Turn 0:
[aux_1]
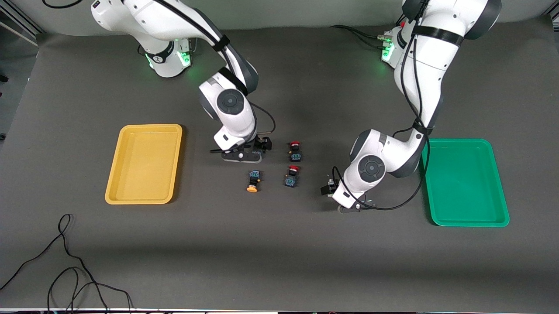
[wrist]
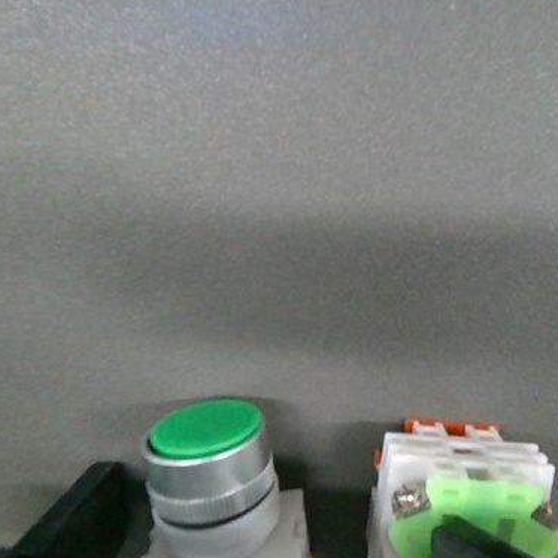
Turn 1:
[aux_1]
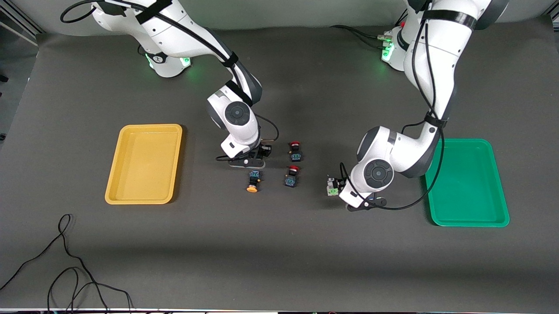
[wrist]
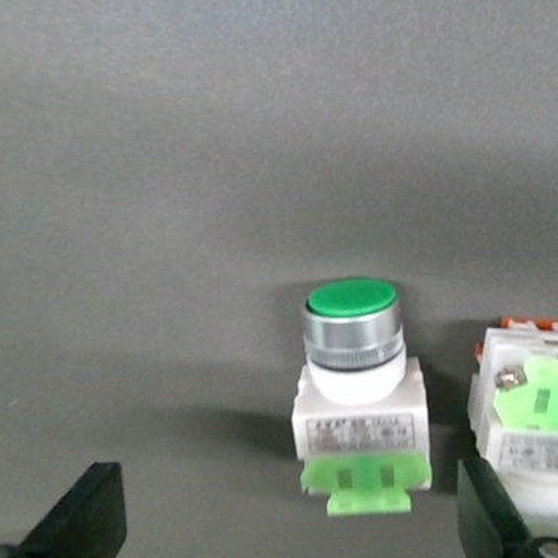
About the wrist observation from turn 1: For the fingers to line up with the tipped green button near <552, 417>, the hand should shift seven centimetres right.
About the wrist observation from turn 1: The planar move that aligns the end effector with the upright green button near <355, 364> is two centimetres right and four centimetres up.
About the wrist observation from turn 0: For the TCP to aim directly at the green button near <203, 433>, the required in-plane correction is two centimetres left and three centimetres up.
